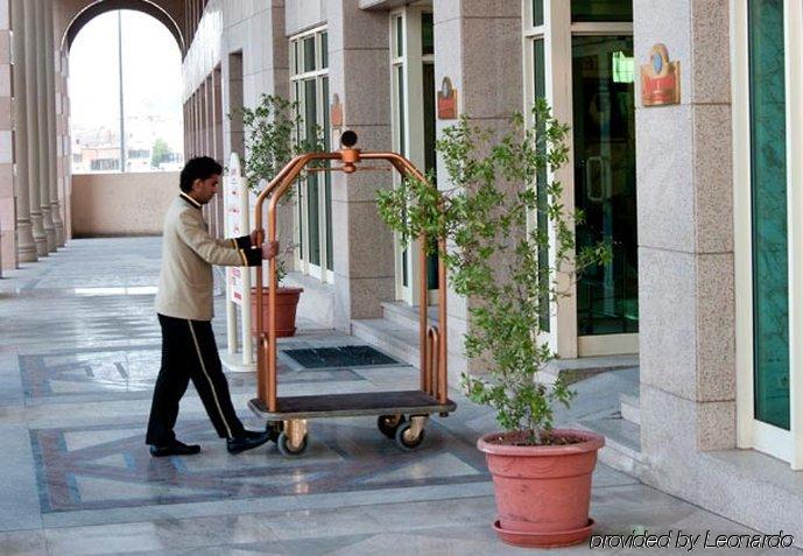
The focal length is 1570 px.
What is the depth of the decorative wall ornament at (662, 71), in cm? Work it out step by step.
Opposite edges: (658, 43), (660, 106)
Physical size ≈ 31.1 cm
Size in the image = √((660 - 658)² + (106 - 43)²) = 63 px
Distance = focal length × physical size / size in the image = 1570 × 31.1 / 63 = 775.0 cm
